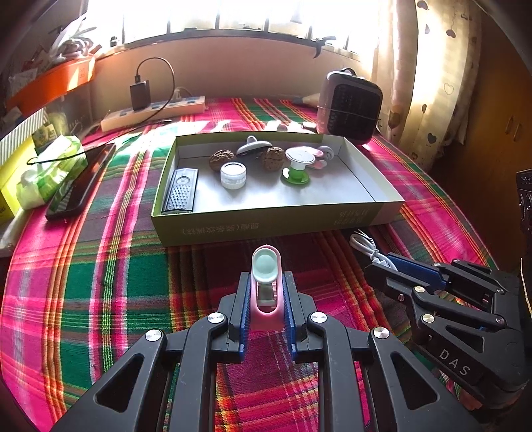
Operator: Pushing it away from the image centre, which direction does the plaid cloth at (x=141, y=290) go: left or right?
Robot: Left
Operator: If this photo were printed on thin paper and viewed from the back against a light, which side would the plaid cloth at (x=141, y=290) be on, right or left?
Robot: Right
